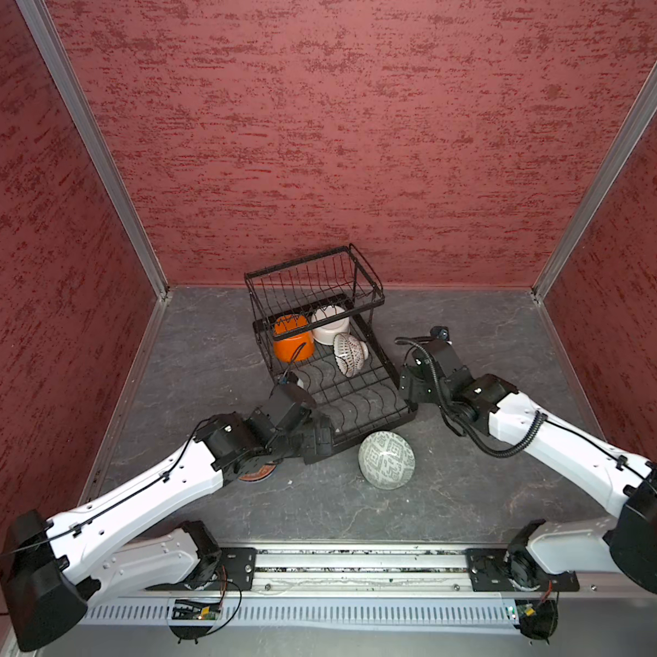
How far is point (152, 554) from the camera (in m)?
0.565
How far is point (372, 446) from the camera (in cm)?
86.2
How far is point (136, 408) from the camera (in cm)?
98.1
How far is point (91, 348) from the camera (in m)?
0.921
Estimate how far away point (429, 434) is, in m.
0.940
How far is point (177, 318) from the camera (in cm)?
116.6
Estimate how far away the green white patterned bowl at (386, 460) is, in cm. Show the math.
Edge pixels: (365, 438), (408, 481)
Actual size ≈ 12.2 cm
Size in the image = sqrt((408 - 365)^2 + (481 - 438)^2) = 61 px
Focal length ≈ 400 px
Distance from the camera = focal length * actual size / size in the image = 400 * 12.2 / 61 = 80.0 cm
